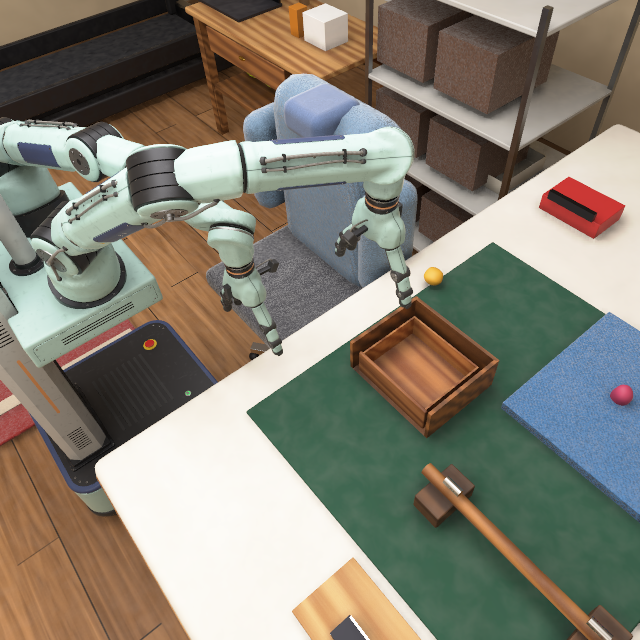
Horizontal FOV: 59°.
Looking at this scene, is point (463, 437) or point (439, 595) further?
point (463, 437)

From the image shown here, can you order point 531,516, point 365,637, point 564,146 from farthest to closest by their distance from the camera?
point 564,146, point 531,516, point 365,637

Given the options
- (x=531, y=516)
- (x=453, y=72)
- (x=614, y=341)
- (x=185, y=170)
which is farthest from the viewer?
(x=453, y=72)

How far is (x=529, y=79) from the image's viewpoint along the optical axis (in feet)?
5.35

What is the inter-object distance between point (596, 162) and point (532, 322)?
0.72m

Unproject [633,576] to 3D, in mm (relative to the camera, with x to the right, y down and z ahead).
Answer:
(540, 442, 968)

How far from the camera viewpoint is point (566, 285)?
4.643 ft

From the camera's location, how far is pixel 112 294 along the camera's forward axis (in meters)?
1.28

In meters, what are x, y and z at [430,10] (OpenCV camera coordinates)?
(0.390, -1.093, 1.986)

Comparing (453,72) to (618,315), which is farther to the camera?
(453,72)

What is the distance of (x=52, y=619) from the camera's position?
1.69 metres

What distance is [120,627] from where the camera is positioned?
1.66 m

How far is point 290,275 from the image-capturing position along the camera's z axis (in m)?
1.77

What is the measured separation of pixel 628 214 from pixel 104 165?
1.37 meters

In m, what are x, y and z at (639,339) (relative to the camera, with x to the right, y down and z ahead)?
(0.716, 0.044, 1.260)

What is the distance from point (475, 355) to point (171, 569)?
0.74 m

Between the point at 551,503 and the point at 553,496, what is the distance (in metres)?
0.01

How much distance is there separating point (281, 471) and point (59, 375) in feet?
2.37

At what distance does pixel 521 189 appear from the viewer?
5.472 feet

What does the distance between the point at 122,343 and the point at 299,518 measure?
1.20 metres

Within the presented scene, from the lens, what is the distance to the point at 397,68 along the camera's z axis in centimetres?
212.3

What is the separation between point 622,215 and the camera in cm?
157.1

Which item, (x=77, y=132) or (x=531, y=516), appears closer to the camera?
(x=531, y=516)
